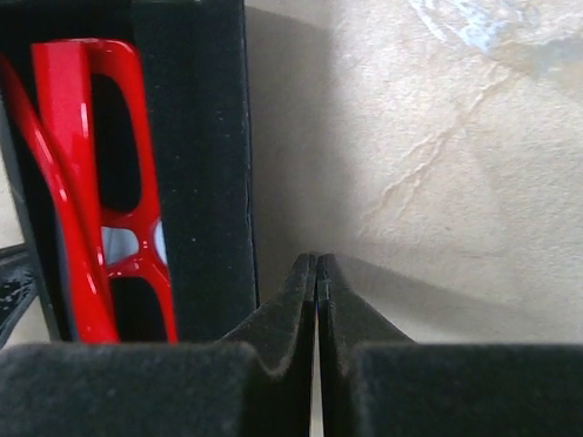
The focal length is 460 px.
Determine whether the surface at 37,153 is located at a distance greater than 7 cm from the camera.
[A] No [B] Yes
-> B
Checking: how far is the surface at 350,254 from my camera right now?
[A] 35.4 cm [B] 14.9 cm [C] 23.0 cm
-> B
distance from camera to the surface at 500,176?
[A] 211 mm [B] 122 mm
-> B
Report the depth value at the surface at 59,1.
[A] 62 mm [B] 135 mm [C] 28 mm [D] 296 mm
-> B
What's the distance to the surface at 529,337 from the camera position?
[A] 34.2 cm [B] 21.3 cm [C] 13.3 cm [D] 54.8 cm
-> C
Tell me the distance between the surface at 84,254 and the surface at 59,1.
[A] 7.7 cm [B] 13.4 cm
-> A
